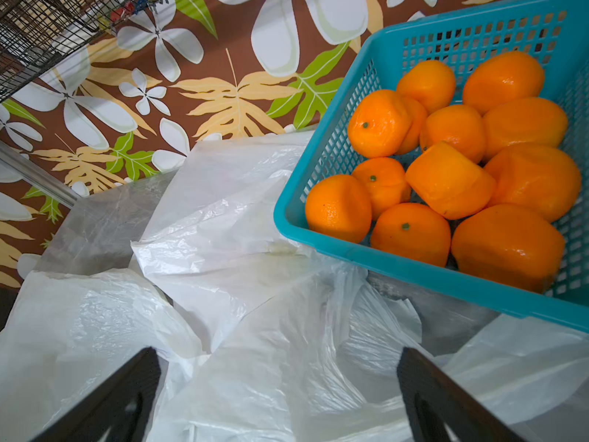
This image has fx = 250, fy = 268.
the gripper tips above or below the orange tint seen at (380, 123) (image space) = below
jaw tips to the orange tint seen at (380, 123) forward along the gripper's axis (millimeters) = 243
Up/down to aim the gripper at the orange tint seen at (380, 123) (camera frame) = up
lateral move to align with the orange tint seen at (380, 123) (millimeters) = right: 118
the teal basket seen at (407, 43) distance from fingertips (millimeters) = 439
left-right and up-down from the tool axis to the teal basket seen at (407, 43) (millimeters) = right: 188; up: 142
